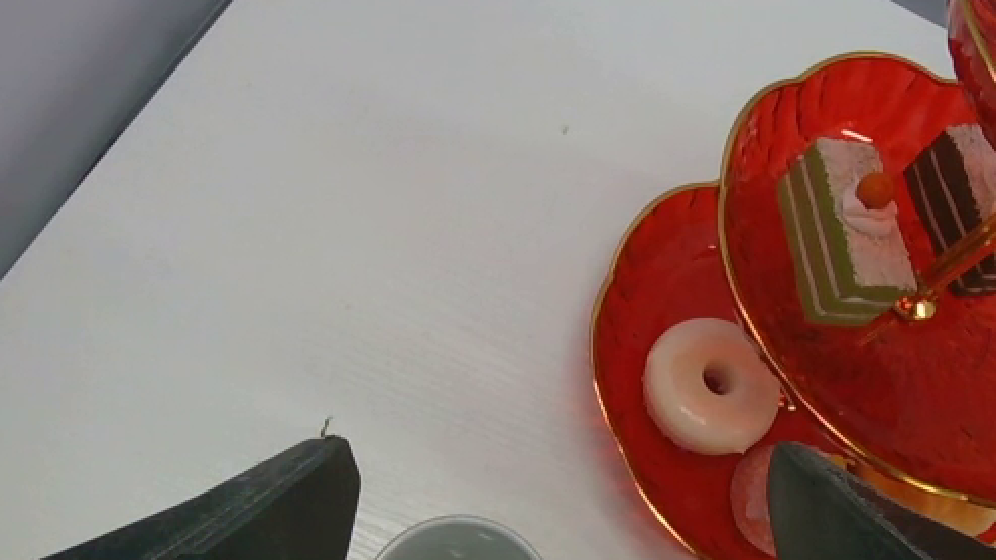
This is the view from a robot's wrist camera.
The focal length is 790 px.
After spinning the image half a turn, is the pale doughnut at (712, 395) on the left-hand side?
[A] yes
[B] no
A
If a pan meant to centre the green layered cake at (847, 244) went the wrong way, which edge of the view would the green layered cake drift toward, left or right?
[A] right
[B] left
A
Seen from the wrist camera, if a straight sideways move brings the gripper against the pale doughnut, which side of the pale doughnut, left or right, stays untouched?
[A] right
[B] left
A
